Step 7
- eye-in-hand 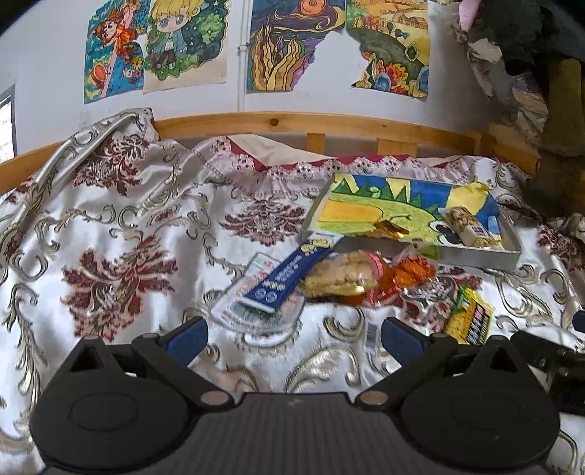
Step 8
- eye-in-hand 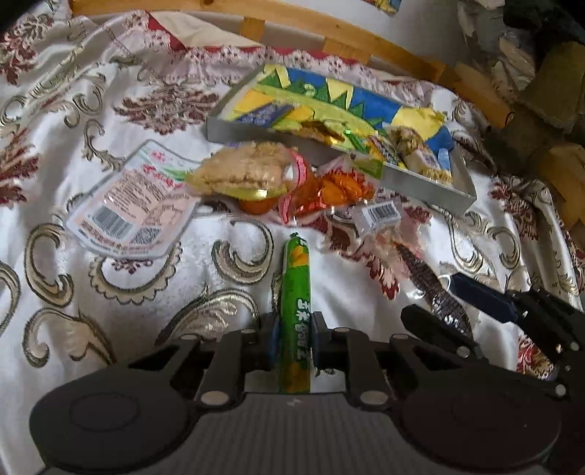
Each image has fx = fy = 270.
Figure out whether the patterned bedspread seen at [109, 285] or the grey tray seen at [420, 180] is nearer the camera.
The patterned bedspread.
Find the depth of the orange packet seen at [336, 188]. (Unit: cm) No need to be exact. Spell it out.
Twenty-four centimetres.
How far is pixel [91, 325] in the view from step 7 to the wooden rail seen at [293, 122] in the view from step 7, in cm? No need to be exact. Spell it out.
Sixty-one centimetres.
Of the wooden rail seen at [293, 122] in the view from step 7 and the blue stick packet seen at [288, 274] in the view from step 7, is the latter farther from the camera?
No.
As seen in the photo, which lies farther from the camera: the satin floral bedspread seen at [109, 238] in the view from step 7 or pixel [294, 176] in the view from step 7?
Pixel [294, 176] in the view from step 7.
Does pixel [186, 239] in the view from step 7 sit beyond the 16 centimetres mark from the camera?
Yes.
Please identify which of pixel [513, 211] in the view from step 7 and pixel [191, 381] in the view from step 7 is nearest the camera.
Pixel [191, 381] in the view from step 7.
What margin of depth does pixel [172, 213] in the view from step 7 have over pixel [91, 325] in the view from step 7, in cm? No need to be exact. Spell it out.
Twenty centimetres.
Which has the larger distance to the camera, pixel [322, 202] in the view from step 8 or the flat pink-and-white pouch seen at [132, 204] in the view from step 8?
Pixel [322, 202] in the view from step 8.
